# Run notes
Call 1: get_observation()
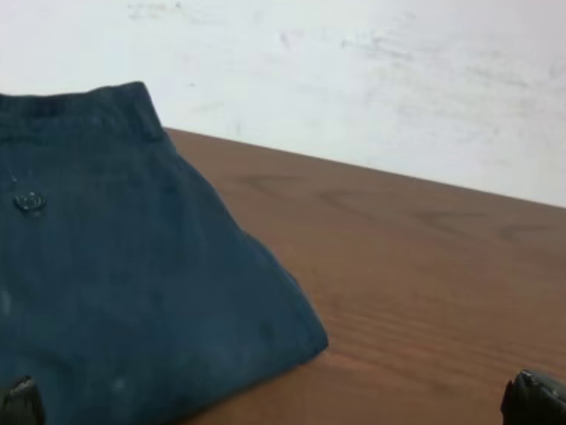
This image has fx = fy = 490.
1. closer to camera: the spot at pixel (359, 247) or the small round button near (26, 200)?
The small round button near (26, 200).
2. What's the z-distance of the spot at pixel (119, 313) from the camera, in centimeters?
23.3 cm.
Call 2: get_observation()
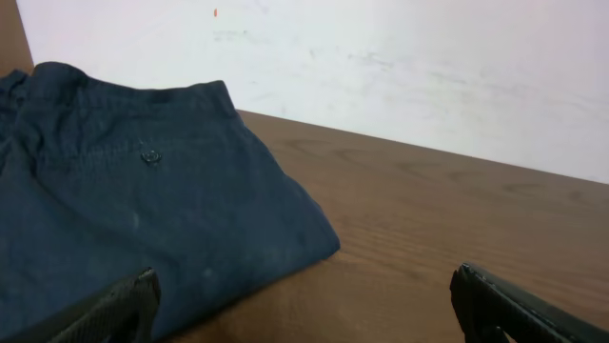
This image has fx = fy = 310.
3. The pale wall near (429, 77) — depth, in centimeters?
55.1 cm.
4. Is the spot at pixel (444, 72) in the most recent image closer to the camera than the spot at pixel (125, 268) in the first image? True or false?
False.
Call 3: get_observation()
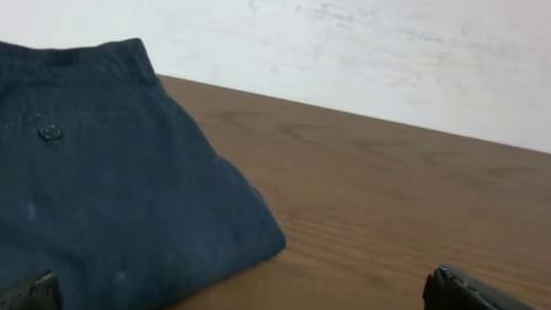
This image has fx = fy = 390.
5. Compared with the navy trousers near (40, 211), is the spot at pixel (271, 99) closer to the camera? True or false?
False.
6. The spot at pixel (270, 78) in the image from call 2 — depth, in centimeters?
57.4 cm.
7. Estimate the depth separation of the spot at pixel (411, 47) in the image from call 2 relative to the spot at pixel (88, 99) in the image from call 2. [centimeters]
23.3 cm.
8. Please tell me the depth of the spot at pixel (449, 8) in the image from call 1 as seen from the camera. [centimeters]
52.6 cm.
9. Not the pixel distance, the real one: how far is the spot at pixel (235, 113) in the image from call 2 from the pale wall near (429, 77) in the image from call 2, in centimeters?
36.9 cm.
